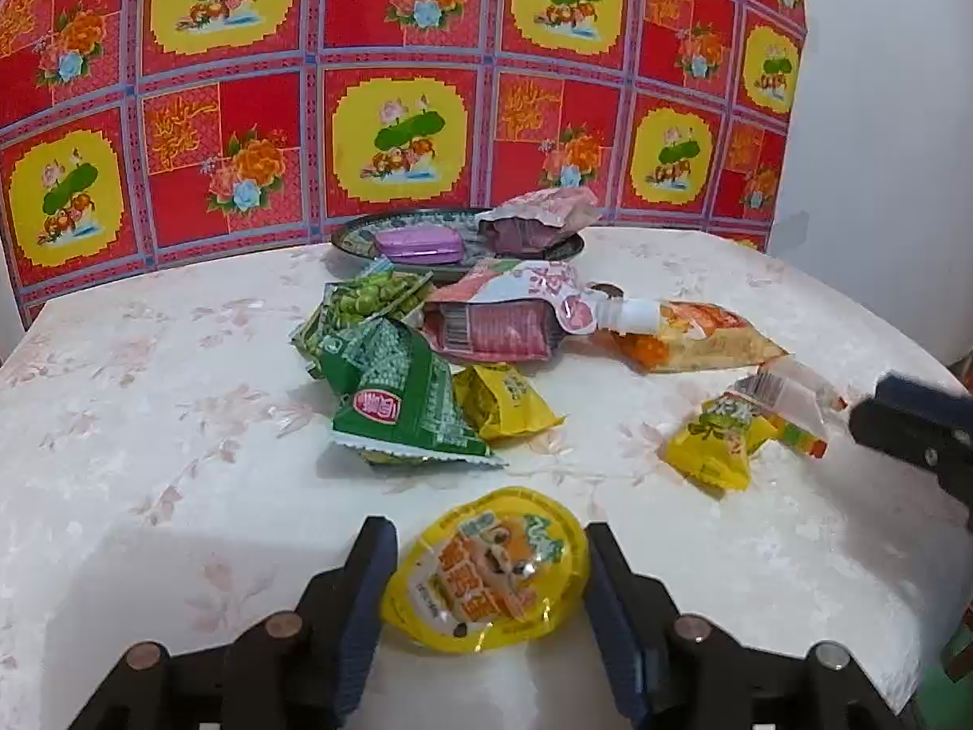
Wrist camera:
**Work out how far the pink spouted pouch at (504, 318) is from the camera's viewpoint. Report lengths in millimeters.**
192 millimeters

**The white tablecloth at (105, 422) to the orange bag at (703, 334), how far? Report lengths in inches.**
10.7 inches

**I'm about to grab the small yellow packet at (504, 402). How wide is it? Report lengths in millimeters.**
33 millimeters

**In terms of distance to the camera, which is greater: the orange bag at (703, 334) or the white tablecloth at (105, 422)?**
the orange bag

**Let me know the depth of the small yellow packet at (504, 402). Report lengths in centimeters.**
16.2 centimeters

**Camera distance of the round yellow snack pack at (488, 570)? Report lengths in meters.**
0.104 meters

